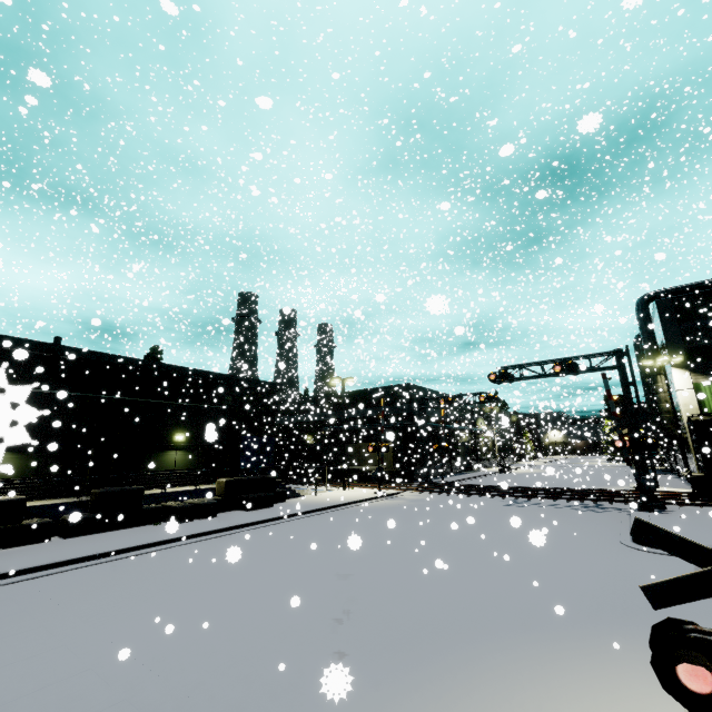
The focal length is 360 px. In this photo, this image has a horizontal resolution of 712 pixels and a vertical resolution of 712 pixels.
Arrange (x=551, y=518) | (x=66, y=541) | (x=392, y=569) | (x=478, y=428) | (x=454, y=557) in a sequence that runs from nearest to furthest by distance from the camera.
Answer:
1. (x=392, y=569)
2. (x=454, y=557)
3. (x=66, y=541)
4. (x=551, y=518)
5. (x=478, y=428)

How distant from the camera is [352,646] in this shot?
22.5 feet

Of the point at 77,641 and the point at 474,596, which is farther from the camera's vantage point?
the point at 474,596

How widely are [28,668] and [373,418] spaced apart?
127 feet

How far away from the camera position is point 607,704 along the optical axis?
520cm

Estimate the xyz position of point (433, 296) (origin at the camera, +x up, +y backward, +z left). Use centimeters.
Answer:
(47, -280, -61)

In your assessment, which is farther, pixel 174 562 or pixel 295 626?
pixel 174 562

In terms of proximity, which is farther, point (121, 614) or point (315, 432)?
point (315, 432)

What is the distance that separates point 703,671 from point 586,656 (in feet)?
19.1

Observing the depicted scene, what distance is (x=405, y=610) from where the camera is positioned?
837 cm

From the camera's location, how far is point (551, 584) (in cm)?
977

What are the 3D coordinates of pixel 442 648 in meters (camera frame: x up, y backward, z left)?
(-5.54, -6.75, -1.64)

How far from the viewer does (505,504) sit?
23.6m

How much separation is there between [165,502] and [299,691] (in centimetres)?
1683

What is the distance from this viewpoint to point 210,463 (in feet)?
77.7

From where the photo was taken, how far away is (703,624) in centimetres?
746

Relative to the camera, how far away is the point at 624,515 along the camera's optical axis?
18.8 meters

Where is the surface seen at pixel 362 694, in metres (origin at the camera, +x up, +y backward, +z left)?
(-5.23, -5.50, -0.09)

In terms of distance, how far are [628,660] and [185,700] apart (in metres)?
7.44

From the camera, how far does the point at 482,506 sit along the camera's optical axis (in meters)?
22.9

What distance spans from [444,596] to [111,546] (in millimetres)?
12479

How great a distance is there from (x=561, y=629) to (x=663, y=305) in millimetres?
31681

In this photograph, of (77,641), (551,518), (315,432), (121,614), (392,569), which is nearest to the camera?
(77,641)
